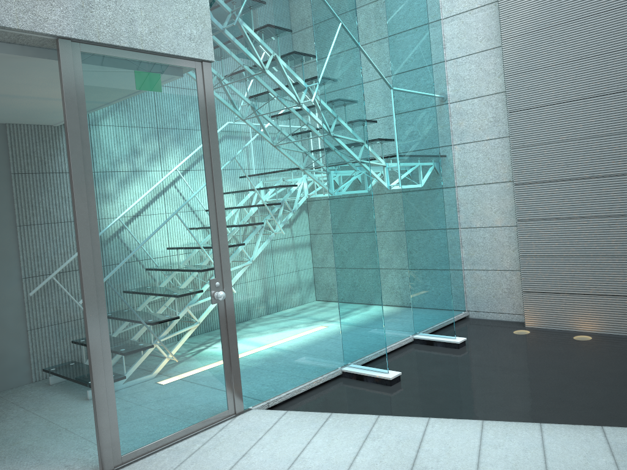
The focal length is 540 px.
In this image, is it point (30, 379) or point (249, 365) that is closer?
point (249, 365)

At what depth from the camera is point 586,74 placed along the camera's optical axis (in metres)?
4.24

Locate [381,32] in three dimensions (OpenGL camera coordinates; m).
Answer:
(0.56, 1.51, -4.45)

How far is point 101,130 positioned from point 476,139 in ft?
11.6

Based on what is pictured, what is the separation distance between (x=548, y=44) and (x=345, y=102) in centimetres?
193

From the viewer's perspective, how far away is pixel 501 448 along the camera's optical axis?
2.44 m

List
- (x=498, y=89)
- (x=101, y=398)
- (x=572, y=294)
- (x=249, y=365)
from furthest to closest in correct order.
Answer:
(x=498, y=89) → (x=572, y=294) → (x=249, y=365) → (x=101, y=398)

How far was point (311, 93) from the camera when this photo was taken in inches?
148

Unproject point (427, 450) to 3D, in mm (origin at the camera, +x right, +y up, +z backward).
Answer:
(521, -1077, -2490)

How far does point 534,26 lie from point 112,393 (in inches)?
162

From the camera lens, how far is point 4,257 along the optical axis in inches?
161

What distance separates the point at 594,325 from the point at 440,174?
1.73 meters

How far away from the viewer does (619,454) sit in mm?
2300

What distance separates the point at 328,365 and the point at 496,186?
2.38m

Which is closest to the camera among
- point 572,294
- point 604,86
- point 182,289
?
point 182,289

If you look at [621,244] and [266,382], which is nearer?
[266,382]

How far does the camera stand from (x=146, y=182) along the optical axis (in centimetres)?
280

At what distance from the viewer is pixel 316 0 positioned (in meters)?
3.79

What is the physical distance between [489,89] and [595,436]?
3.30m

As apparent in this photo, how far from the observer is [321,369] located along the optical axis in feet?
12.1

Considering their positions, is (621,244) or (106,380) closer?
(106,380)

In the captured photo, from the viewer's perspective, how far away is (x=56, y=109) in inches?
150

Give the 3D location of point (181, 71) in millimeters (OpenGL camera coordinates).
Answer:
(-727, 796, -2992)
